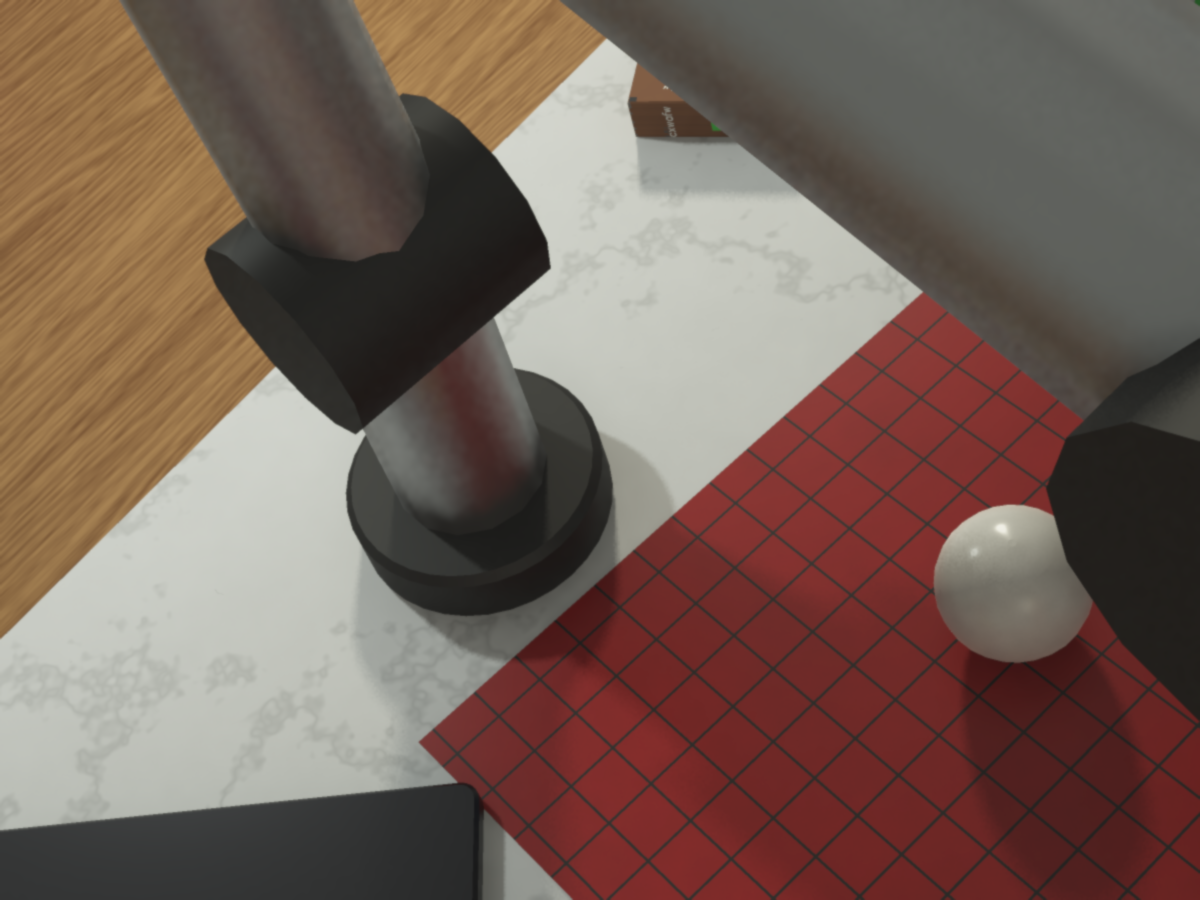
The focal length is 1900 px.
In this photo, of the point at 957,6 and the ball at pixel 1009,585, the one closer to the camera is the point at 957,6.
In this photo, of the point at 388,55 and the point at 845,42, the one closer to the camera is the point at 845,42.
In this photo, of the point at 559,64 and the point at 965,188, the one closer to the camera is the point at 965,188.
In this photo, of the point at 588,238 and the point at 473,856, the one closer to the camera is the point at 473,856.
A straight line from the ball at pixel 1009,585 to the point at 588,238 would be 34.3 cm long.
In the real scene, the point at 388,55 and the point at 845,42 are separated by 205.4 cm, point to point.
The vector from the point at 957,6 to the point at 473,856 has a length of 55.8 cm.
